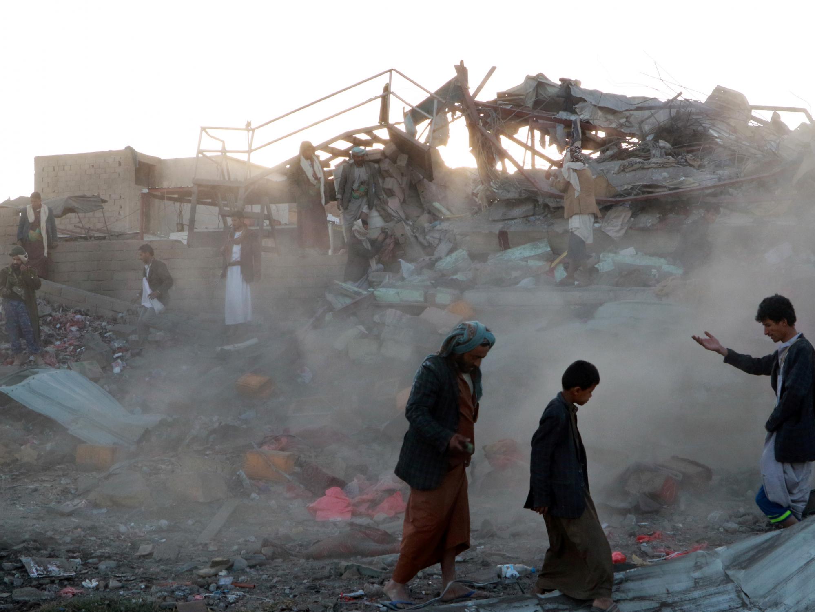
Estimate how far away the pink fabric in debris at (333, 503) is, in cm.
633.6
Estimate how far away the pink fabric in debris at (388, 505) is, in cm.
639.8
